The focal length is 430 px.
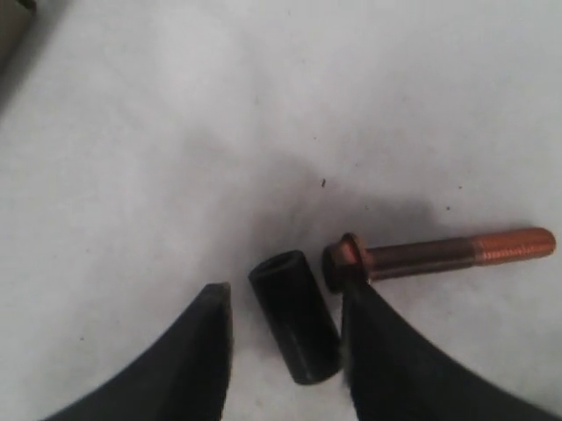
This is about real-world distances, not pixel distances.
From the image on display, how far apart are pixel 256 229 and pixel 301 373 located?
0.135 feet

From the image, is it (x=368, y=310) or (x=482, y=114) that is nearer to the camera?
(x=368, y=310)

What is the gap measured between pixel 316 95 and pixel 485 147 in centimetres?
5.6

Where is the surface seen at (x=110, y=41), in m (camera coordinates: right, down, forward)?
(-0.048, -0.042, 0.122)

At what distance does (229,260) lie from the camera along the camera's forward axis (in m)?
0.127

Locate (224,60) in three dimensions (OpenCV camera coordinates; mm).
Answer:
(-17, -38, 127)

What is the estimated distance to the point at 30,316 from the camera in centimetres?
12.0

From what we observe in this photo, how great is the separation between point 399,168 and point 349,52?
3.9 centimetres

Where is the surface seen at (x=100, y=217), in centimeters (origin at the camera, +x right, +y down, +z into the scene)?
(-5.1, 0.7, 12.2)

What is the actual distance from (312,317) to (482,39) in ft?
0.330

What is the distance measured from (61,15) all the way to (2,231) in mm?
61

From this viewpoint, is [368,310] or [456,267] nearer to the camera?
[368,310]

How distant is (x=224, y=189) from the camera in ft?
0.415

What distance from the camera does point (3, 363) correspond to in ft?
0.389

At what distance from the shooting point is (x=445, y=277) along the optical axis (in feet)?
0.448

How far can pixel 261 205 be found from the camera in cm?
12.8

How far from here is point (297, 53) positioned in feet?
0.425

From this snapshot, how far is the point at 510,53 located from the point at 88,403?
0.480 ft

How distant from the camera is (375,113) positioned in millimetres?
133

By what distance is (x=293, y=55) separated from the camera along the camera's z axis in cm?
12.9

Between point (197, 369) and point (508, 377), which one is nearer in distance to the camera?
point (197, 369)
